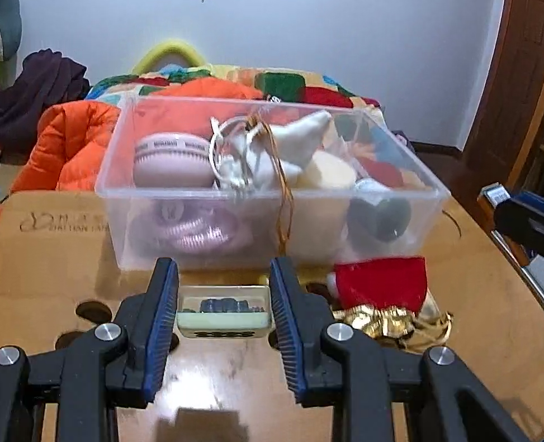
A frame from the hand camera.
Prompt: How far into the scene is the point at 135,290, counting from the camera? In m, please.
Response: 0.218 m

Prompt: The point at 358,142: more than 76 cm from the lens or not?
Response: No

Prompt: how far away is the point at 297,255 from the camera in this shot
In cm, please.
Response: 25.5 cm

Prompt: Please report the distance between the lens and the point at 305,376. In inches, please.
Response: 2.9 in

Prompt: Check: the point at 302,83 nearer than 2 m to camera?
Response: Yes

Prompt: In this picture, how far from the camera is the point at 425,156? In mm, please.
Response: 2310 mm

